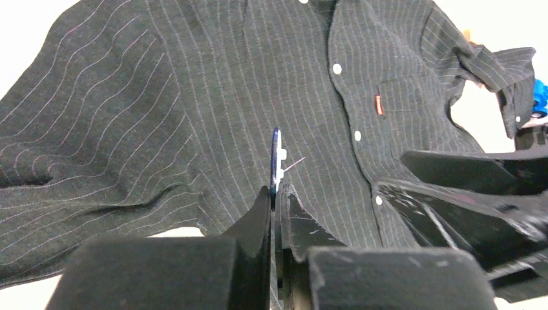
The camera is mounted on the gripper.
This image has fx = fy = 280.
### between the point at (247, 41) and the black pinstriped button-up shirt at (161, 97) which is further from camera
The point at (247, 41).

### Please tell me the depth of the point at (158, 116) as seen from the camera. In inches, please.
8.7 inches.

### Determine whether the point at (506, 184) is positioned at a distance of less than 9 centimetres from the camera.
No.

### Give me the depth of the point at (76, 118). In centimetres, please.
19.3 centimetres.

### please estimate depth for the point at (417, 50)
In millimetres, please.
415 millimetres.

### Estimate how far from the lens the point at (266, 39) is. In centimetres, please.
26.6 centimetres.

